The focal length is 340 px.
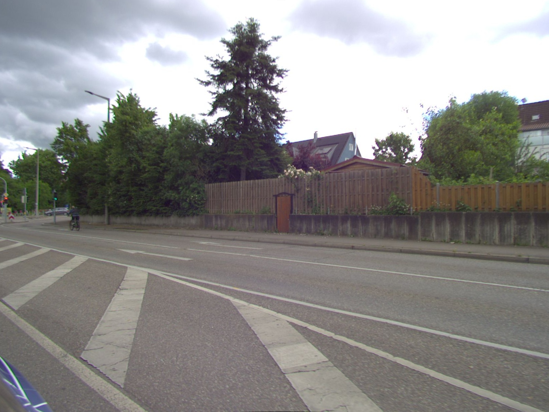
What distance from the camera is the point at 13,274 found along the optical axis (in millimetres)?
8665

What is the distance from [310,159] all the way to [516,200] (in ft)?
62.5

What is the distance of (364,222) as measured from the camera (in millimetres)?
14173

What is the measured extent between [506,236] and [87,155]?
3549 centimetres

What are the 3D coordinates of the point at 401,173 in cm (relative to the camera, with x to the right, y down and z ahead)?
(501, -124, 1333)

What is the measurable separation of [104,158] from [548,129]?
4197 centimetres

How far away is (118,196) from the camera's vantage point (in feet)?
91.4

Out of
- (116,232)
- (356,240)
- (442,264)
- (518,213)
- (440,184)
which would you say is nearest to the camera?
(442,264)

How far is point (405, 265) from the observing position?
834 centimetres

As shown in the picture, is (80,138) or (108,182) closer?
(108,182)

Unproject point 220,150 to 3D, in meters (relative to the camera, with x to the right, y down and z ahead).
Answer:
(-3.37, -3.38, 21.65)

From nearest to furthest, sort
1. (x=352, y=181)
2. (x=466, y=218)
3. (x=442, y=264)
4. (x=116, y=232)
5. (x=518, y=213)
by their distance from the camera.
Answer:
(x=442, y=264), (x=518, y=213), (x=466, y=218), (x=352, y=181), (x=116, y=232)

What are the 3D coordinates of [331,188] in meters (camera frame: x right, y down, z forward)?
(2.61, -0.77, 15.53)

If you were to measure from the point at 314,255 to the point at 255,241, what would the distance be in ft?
14.1

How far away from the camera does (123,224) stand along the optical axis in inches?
1144

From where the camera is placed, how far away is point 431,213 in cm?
1242

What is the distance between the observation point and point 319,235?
15724 millimetres

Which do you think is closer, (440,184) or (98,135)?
(440,184)

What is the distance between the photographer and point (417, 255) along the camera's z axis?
982 cm

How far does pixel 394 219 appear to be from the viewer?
13300 millimetres

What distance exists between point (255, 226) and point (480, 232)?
1068 cm

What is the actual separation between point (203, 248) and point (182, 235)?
5417mm

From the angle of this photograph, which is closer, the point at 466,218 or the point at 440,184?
the point at 466,218
